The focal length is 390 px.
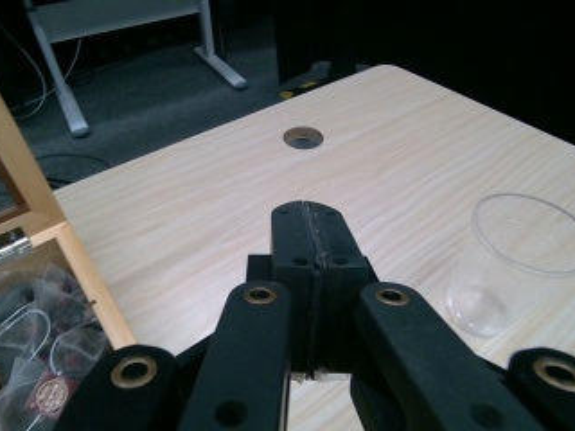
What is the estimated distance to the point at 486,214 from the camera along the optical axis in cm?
27.1

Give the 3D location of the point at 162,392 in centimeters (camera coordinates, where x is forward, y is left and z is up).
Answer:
(5.3, 1.7, -2.5)

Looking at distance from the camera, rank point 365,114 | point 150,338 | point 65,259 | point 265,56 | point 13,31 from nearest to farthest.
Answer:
point 65,259, point 150,338, point 365,114, point 13,31, point 265,56

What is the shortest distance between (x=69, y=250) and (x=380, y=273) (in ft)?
0.801

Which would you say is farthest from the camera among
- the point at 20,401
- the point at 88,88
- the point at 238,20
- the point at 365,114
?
the point at 238,20

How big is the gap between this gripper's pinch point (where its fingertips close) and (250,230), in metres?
0.263

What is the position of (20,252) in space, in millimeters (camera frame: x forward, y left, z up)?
(256, 183, -25)

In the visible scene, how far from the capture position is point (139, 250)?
0.350 meters

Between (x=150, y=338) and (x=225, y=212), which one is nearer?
(x=150, y=338)

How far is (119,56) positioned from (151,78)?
0.363 meters

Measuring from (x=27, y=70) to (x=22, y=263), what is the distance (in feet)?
6.541

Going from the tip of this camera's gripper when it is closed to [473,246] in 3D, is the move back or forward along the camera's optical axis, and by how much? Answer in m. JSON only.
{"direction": "forward", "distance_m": 0.142}

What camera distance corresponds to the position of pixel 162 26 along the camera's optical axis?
88.82 inches

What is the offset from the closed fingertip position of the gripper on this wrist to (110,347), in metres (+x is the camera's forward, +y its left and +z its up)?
(0.110, 0.109, -0.071)

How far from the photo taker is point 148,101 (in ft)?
5.941

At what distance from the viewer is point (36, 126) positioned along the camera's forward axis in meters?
1.646

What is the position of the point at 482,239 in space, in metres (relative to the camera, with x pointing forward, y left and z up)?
(0.242, -0.118, -0.015)

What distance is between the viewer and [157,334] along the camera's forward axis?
0.962 ft

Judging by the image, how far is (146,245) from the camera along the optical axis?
13.99 inches

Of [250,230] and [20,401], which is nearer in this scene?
[20,401]

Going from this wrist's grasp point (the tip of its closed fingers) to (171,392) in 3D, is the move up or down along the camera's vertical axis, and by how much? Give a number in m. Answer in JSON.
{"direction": "down", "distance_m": 0.019}

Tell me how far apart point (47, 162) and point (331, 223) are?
1.680 meters

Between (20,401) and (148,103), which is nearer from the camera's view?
(20,401)

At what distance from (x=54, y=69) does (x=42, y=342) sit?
6.228 ft

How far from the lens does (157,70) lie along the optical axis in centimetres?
205.0

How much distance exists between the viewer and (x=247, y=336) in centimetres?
6.2

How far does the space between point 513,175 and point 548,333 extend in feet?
0.656
